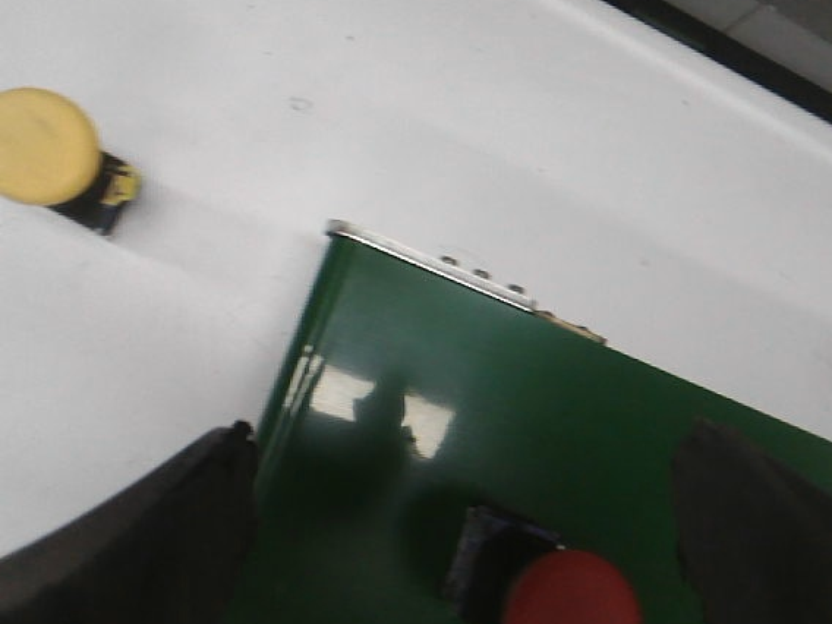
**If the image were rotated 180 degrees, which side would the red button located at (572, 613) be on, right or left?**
left

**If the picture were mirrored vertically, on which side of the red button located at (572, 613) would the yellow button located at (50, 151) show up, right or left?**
left

